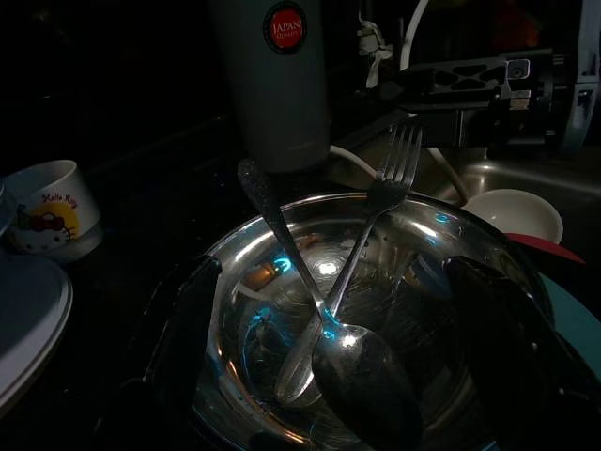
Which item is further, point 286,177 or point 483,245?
point 286,177

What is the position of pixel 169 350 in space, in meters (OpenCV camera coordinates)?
(-0.026, 0.025, 0.073)

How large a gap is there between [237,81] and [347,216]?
0.293 m

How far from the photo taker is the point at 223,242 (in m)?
0.199

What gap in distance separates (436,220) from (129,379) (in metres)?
0.171

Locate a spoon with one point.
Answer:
(320, 338)

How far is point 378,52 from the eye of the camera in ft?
2.010

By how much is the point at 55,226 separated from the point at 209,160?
0.722 ft

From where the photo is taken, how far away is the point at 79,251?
38.9cm

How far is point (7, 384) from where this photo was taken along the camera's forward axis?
24.9 cm

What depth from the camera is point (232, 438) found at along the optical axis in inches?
4.86

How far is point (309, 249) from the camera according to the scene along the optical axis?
21.5 centimetres

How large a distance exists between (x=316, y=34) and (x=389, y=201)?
0.281 meters

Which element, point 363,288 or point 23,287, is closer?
point 363,288

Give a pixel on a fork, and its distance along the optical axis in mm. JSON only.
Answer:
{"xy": [376, 217], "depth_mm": 212}

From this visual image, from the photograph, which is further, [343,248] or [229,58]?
[229,58]

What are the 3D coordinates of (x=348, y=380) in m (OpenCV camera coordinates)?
(0.019, 0.065, 0.153)

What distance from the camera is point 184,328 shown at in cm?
8.1

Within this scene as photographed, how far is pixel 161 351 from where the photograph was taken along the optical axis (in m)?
0.070
